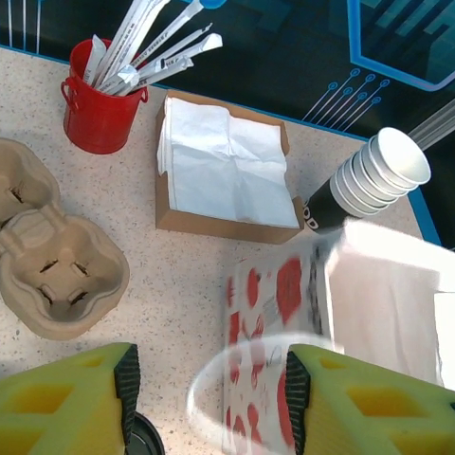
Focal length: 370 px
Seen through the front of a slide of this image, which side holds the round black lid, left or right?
left
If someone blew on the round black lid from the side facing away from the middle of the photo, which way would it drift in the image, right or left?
right
